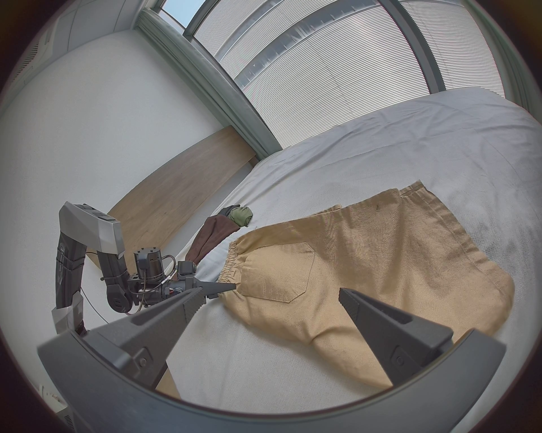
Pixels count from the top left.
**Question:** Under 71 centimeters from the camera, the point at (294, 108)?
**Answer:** no

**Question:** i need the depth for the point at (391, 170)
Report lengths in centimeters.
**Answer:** 27.5 centimeters

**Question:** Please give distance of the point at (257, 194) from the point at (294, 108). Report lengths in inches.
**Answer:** 34.4 inches

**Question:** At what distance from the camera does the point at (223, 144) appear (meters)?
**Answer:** 1.165 meters

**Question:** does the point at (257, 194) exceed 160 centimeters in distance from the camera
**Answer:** no

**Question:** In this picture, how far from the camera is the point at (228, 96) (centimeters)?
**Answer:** 99.8 centimeters

